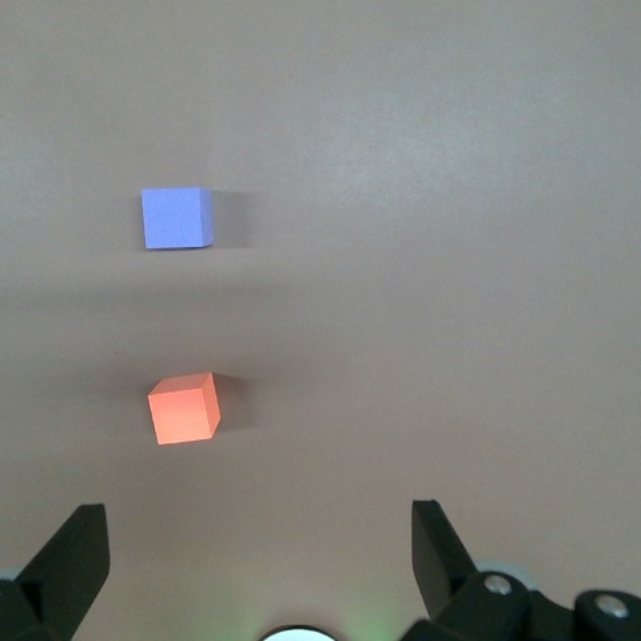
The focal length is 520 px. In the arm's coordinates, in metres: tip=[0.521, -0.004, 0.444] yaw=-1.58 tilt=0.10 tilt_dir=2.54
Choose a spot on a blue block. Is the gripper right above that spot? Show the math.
Blue block: at (176, 214)
Where the gripper would land: (302, 297)
Gap right in the picture ≈ -0.124 m
Gap up in the picture ≈ 0.097 m
Picture right, in the arm's axes = (cos(yaw), sin(yaw)) = (cos(-1.58), sin(-1.58)) = (-0.009, -1.000)
Picture up, in the arm's axes = (-sin(yaw), cos(yaw)) = (1.000, -0.009)
Move = gap right · picture right + gap up · picture up = -0.124 · (-0.009, -1.000) + 0.097 · (1.000, -0.009) = (0.098, 0.123) m
Goal = tip + move = (0.521, -0.004) + (0.098, 0.123) = (0.619, 0.119) m
Distance to move = √(0.098² + 0.123²) = 0.157 m
Lined up (within 0.02 m)? 0.157 ≥ 0.02, so no
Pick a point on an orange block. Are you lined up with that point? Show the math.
Orange block: at (182, 401)
Where the gripper would land: (302, 297)
Gap right in the picture ≈ -0.132 m
Gap up in the picture ≈ -0.105 m
Picture right, in the arm's axes = (cos(yaw), sin(yaw)) = (cos(-1.58), sin(-1.58)) = (-0.009, -1.000)
Picture up, in the arm's axes = (-sin(yaw), cos(yaw)) = (1.000, -0.009)
Move = gap right · picture right + gap up · picture up = -0.132 · (-0.009, -1.000) + (-0.105) · (1.000, -0.009) = (-0.104, 0.133) m
Goal = tip + move = (0.521, -0.004) + (-0.104, 0.133) = (0.417, 0.129) m
Distance to move = √((-0.104)² + 0.133²) = 0.169 m
Lined up (within 0.02 m)? 0.169 ≥ 0.02, so no
